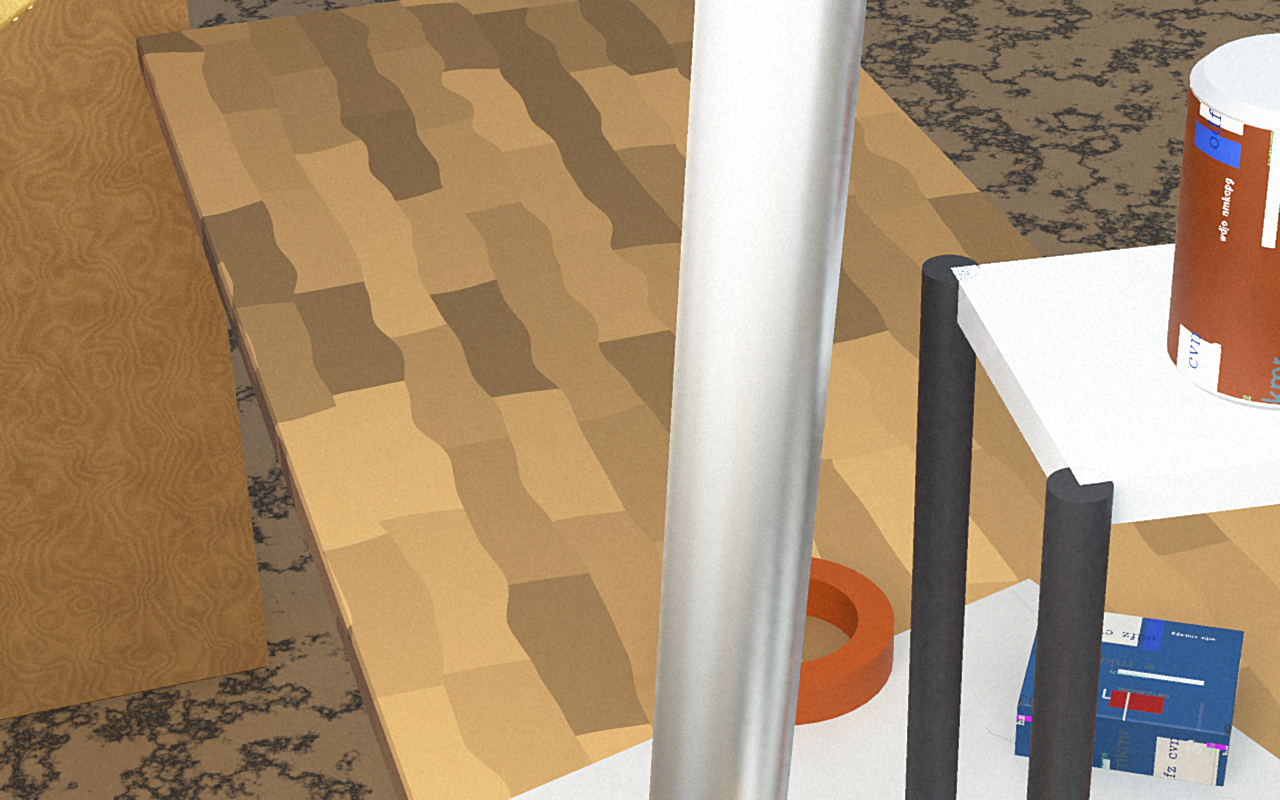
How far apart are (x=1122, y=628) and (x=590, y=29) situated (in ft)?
2.89

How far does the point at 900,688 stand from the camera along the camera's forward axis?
1280mm

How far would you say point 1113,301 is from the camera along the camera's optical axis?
3.119 ft

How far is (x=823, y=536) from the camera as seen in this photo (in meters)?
1.40

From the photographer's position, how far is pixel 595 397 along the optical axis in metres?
1.53

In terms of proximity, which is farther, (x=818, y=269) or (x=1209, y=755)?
(x=1209, y=755)

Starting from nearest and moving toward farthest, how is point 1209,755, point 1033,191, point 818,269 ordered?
point 818,269 < point 1209,755 < point 1033,191

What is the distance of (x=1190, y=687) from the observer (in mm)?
1223

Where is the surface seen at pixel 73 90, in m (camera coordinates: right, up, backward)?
(-0.459, 0.251, -2.107)

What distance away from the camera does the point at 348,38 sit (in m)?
2.00

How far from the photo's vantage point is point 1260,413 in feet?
2.89

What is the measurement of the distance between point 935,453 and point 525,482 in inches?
18.90

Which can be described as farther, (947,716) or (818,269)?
(947,716)

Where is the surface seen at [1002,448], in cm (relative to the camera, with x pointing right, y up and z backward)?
(20.5, -2.7, -146.8)

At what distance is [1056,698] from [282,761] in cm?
153.2

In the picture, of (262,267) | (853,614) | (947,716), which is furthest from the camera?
(262,267)

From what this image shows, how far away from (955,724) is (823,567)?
259 mm

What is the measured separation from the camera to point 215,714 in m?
2.38

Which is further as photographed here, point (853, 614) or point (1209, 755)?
point (853, 614)

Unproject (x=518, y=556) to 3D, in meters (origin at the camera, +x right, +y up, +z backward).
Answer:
(-0.065, -0.084, -1.389)

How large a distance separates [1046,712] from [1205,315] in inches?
5.69

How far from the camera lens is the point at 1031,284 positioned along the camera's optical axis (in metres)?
0.96

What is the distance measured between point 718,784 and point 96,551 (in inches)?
61.21
